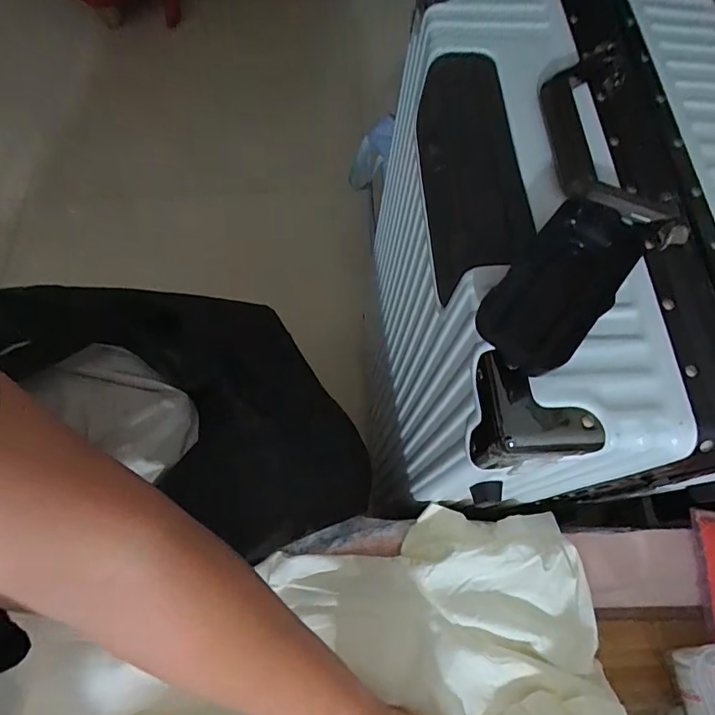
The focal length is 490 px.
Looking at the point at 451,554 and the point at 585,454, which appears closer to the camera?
the point at 585,454

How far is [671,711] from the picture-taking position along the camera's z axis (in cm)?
39.8

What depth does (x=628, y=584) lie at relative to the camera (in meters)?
0.457

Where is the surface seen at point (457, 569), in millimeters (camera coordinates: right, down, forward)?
(87, 184, 422)

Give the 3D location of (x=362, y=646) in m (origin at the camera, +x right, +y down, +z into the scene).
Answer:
(0.004, 0.236, 0.398)

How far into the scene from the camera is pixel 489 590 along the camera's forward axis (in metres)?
0.423

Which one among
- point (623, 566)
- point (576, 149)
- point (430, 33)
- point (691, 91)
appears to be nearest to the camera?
point (576, 149)

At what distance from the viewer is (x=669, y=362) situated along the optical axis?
10.73 inches

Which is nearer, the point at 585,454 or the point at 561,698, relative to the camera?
the point at 585,454

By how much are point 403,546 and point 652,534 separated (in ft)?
0.823

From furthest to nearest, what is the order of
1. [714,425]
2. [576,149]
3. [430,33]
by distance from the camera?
[430,33], [576,149], [714,425]

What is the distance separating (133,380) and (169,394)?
34mm

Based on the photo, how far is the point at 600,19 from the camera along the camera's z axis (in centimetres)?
38.2

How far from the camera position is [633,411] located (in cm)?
26.1

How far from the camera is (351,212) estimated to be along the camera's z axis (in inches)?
40.12

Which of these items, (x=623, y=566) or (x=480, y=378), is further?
(x=623, y=566)

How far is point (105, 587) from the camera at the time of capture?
0.738 ft

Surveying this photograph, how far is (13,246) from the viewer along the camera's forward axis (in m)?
1.063

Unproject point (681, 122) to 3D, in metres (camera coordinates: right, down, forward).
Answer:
(0.231, -0.168, 0.347)

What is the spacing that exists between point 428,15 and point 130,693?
56.2 centimetres

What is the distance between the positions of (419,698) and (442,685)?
21 mm

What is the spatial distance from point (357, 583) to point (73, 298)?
1.224 ft

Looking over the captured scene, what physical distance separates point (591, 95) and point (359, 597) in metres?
0.440
